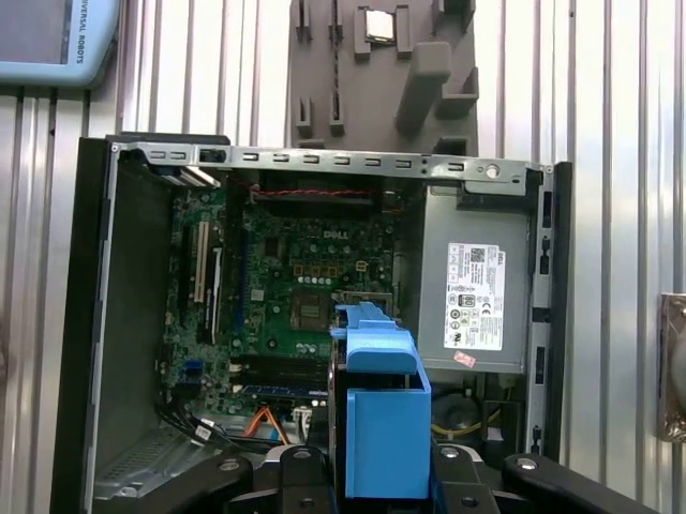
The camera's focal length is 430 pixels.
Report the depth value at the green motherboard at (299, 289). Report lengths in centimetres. approx. 45.8 cm
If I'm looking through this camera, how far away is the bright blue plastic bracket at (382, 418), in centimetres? approx. 10.9 cm
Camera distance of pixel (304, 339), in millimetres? approx. 457 mm
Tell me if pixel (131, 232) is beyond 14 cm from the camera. yes
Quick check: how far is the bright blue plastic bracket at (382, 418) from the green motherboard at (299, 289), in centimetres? approx. 35.4 cm
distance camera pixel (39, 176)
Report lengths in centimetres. approx. 49.2 cm
